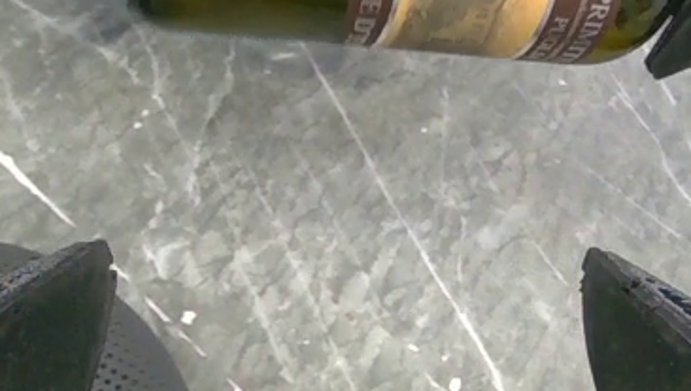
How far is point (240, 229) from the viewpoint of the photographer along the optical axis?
0.449 metres

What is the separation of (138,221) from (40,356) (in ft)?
1.045

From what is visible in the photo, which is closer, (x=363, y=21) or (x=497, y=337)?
(x=363, y=21)

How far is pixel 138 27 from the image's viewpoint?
510 mm

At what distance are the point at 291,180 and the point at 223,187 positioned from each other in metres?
0.041

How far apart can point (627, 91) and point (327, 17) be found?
0.402m

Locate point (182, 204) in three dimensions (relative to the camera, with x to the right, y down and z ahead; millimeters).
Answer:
(-88, 5, 447)

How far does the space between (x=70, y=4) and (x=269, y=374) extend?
262 millimetres

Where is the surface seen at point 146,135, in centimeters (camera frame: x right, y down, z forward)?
(-11.2, -3.5, 46.6)

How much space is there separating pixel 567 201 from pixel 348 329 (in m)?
0.187

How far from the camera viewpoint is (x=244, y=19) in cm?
27.7

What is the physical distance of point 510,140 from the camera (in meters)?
0.546

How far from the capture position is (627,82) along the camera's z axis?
0.621 meters

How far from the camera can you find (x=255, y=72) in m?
0.517

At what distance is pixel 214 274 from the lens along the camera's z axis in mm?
428

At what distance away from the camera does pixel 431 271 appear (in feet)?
1.535

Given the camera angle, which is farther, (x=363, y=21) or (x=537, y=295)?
(x=537, y=295)

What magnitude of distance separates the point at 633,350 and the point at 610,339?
12 mm

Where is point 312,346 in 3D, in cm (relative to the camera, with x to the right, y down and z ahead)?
(-1.6, 7.7, 42.1)

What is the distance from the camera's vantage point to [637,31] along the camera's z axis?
0.305 meters
